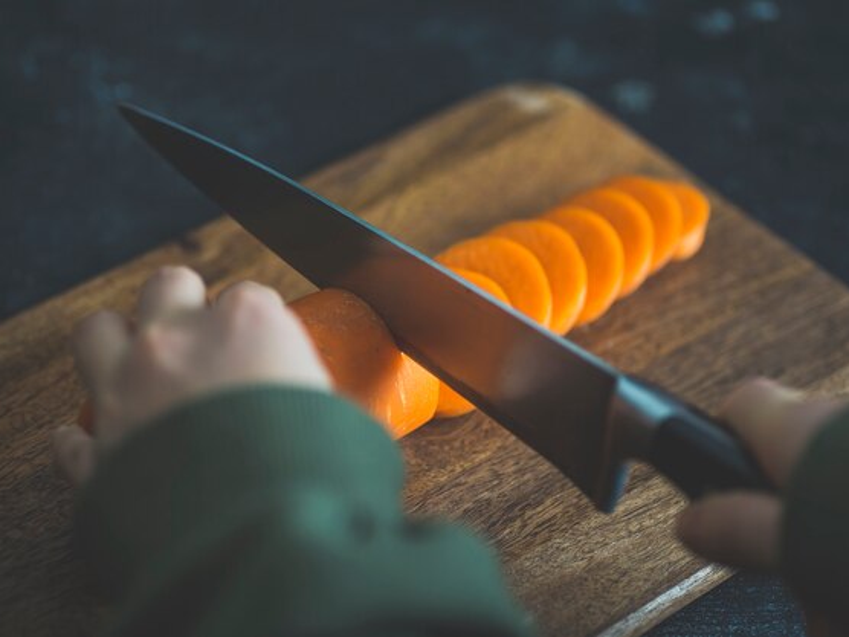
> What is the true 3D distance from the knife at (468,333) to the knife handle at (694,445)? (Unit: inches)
Straight line: 3.7 inches.
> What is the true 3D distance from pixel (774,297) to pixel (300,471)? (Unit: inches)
Straight line: 11.6 inches.
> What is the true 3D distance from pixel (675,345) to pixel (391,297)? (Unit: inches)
Straight line: 5.4 inches.
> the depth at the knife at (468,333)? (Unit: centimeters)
Estimated at 55.5 centimeters.
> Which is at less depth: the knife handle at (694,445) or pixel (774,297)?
The knife handle at (694,445) is in front.
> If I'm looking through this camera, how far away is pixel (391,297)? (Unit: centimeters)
It's about 57.9 centimeters away.
